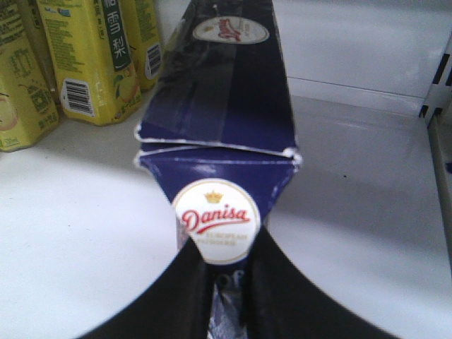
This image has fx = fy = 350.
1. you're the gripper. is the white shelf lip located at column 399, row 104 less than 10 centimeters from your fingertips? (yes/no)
no
